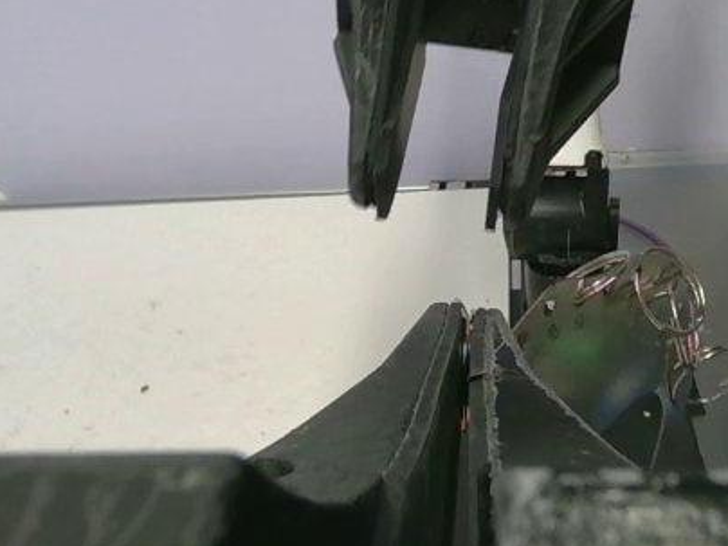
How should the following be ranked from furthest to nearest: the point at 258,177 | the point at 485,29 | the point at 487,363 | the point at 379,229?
the point at 258,177, the point at 379,229, the point at 485,29, the point at 487,363

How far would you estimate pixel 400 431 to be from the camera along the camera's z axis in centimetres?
8.8

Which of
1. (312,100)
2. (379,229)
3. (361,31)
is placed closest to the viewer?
(361,31)

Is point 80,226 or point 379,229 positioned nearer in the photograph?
point 379,229

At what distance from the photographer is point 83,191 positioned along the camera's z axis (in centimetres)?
100.5

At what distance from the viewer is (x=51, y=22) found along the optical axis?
2.896ft

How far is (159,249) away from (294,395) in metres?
0.28

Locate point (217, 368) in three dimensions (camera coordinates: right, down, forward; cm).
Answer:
(-11.4, 7.6, 65.9)

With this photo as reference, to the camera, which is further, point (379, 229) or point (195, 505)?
point (379, 229)

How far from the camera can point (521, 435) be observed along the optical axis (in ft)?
0.28

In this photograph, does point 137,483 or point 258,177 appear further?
point 258,177

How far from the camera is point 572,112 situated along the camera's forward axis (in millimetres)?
189

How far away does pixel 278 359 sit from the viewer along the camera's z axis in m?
0.66

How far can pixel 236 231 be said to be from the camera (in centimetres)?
83.2

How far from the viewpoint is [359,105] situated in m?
0.17

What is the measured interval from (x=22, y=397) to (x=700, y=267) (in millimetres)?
573

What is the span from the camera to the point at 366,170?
0.17 m

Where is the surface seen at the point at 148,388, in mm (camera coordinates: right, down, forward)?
(-164, 89, 651)

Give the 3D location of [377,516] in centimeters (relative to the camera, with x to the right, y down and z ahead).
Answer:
(0.1, 1.8, 5.9)

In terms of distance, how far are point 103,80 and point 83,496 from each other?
0.94 m

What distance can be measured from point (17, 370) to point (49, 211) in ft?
0.91

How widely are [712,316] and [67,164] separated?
75.4 centimetres
